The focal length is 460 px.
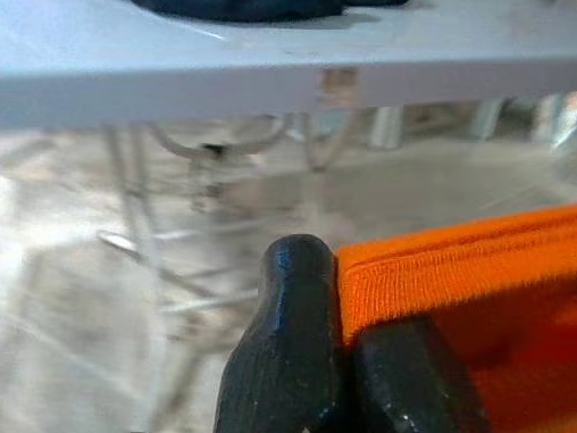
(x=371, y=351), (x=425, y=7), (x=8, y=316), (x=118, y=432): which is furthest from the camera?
(x=8, y=316)

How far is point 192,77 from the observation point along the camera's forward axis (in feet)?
1.11

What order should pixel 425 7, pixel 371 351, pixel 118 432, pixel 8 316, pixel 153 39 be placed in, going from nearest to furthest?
1. pixel 371 351
2. pixel 153 39
3. pixel 425 7
4. pixel 118 432
5. pixel 8 316

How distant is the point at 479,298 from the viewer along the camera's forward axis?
2.78 inches

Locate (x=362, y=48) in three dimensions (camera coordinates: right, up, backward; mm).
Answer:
(65, 144, -401)

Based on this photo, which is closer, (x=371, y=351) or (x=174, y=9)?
(x=371, y=351)

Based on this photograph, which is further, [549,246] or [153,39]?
[153,39]

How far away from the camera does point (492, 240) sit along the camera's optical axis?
0.07 metres

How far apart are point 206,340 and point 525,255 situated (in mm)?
1021

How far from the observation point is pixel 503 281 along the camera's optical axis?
0.07 meters

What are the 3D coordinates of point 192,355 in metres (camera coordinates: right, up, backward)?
(-0.207, -0.302, -0.998)

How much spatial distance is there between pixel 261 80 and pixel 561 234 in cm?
30.8

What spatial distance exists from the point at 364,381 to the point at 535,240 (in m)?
0.04

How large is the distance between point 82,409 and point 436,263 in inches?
38.94

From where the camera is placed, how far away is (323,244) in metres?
0.08

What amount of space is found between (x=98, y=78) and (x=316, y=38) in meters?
0.19

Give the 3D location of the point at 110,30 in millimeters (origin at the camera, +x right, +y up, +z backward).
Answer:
(-144, 151, -382)

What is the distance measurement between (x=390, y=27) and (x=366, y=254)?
1.442 ft

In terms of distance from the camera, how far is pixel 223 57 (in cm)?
35.2

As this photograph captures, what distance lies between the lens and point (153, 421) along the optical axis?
86.8 centimetres

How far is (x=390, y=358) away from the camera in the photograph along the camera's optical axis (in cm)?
6.0

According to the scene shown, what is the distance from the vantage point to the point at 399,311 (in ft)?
0.21

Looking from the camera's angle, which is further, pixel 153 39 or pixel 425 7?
pixel 425 7
